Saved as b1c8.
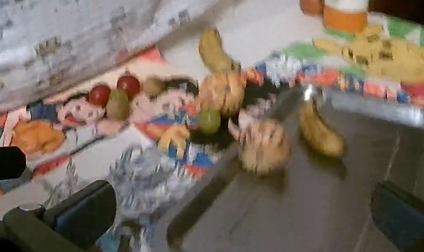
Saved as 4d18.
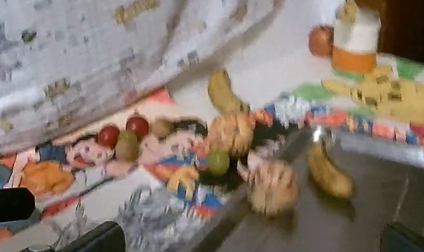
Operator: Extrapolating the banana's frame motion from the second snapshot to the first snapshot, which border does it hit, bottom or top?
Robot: top
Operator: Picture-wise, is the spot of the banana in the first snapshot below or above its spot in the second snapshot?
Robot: above
